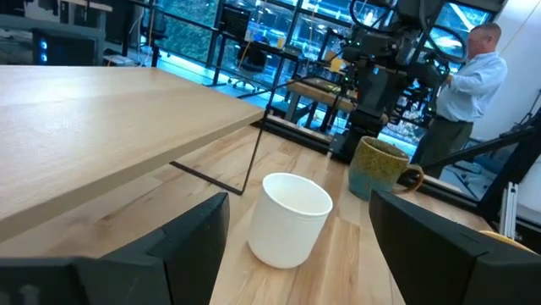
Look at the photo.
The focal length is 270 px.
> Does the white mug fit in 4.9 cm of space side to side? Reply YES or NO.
NO
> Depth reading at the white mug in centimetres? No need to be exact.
30 cm
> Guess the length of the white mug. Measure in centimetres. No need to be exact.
12 cm
